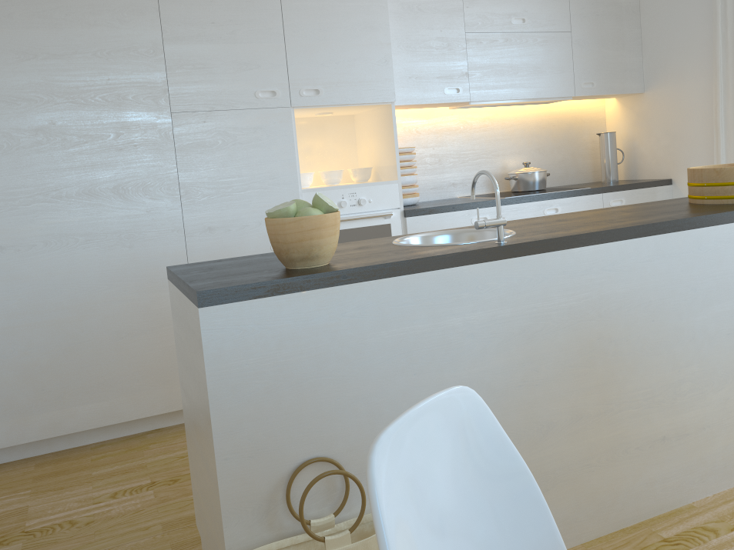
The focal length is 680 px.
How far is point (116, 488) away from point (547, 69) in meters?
3.40

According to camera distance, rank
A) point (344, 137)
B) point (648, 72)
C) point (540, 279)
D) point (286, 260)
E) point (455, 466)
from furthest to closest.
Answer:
point (648, 72) → point (344, 137) → point (540, 279) → point (286, 260) → point (455, 466)

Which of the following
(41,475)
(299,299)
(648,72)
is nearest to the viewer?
(299,299)

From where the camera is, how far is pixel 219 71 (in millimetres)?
3307

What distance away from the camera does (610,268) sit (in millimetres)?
2080

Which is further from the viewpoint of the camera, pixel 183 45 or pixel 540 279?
pixel 183 45

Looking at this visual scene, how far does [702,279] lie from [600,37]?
2745 mm

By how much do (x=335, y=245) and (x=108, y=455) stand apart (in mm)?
1972

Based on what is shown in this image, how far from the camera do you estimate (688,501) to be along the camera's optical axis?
90.8 inches

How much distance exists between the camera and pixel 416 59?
3924 millimetres

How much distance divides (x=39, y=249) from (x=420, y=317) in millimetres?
2060

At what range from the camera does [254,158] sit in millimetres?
3423

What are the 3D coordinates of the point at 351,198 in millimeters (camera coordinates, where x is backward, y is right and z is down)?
(-3669, -83, -413)

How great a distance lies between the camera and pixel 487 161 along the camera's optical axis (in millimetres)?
4633

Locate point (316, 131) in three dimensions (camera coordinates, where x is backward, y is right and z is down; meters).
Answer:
(-4.13, -0.31, -0.88)

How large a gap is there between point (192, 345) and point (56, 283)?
167 centimetres

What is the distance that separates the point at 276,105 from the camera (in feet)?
11.3

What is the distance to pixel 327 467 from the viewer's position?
1783 mm

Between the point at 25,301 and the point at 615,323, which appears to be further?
the point at 25,301

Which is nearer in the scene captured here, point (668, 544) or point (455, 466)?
point (455, 466)

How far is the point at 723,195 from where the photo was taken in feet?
8.27

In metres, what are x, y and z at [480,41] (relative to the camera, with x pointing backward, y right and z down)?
(-4.07, 0.69, -1.43)

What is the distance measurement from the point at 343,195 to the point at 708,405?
6.70 feet
